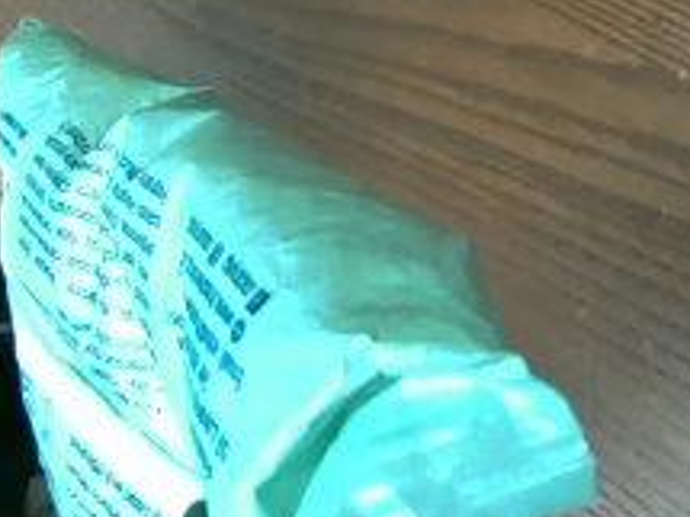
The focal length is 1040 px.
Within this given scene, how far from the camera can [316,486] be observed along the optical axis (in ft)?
0.241

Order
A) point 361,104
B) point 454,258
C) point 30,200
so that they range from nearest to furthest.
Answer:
point 454,258 < point 30,200 < point 361,104

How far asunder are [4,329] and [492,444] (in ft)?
1.209

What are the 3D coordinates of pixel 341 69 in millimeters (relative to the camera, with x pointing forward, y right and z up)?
(405, -1, 75)

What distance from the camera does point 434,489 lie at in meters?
0.074

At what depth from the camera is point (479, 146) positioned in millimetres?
362

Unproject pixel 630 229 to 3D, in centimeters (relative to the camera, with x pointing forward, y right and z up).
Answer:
(32.4, 8.9, 0.9)

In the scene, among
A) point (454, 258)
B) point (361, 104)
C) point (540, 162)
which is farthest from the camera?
point (361, 104)

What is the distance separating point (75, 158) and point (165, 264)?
0.022 metres

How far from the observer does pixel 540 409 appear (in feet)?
0.251

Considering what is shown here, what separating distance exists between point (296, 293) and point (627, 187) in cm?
26.0

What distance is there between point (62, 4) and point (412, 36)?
0.251 metres

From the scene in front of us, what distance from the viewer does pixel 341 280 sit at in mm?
83

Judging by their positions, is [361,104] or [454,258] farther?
[361,104]

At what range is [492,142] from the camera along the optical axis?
0.358 m

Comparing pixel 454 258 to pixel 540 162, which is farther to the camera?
pixel 540 162

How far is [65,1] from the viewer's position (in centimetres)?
54.5

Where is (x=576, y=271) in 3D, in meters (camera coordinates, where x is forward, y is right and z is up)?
(0.339, 0.075, -0.004)

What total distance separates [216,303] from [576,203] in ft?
0.866

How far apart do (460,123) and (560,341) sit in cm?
8.3

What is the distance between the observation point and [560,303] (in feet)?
1.133

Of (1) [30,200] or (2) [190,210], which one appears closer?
(2) [190,210]

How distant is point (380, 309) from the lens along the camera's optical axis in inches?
3.13
